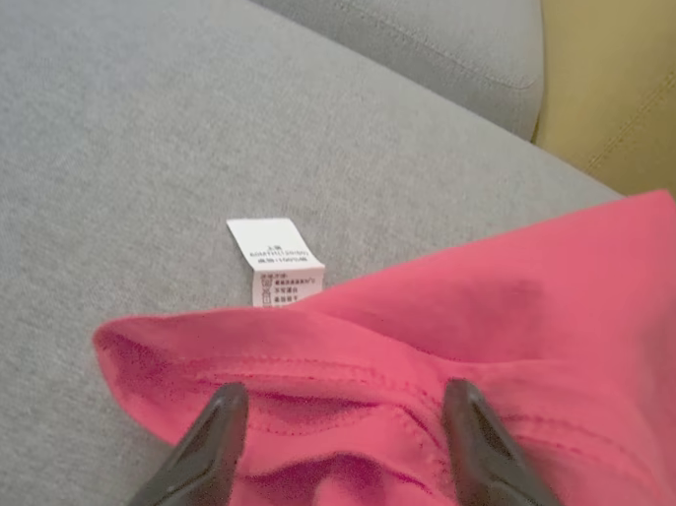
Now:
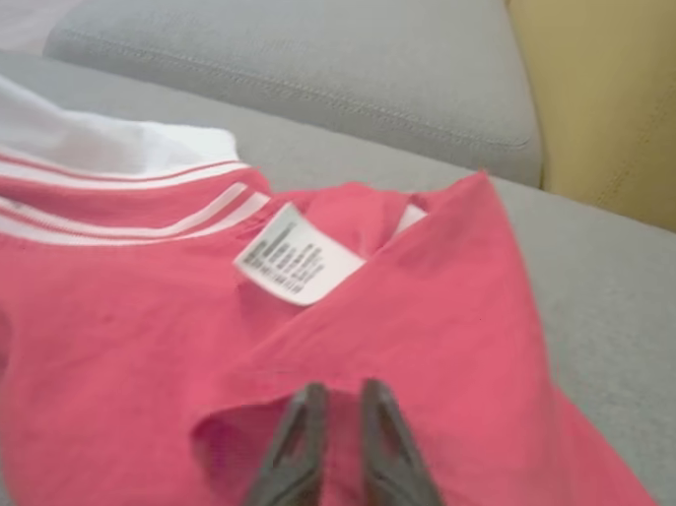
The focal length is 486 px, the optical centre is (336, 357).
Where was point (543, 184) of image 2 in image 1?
[536, 136]
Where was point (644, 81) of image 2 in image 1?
[660, 46]
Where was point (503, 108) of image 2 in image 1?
[512, 44]
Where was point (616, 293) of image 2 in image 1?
hidden
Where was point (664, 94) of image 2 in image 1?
out of view
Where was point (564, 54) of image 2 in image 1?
out of view
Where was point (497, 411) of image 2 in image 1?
hidden
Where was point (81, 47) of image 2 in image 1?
out of view
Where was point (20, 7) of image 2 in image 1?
out of view
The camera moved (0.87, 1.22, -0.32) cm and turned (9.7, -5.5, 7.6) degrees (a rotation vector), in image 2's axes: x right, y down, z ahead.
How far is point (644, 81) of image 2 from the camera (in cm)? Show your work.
Same point in image 1: (660, 46)
Lens distortion: too large to triangulate
Depth ~ 39.9 cm
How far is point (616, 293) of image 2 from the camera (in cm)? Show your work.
Same point in image 1: hidden, so can't triangulate
Depth ~ 24.3 cm
